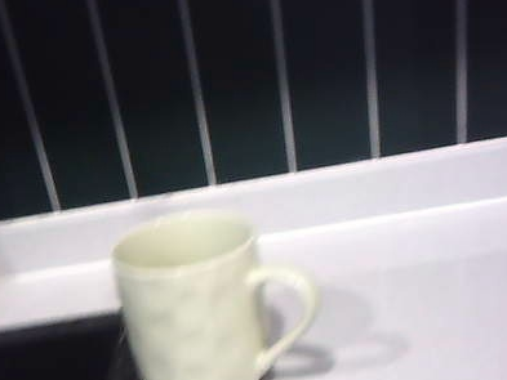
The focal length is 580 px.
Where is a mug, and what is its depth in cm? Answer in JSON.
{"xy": [194, 307], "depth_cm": 31.6}
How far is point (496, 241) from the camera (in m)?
0.476
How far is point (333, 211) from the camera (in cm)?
55.6
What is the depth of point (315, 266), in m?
0.494
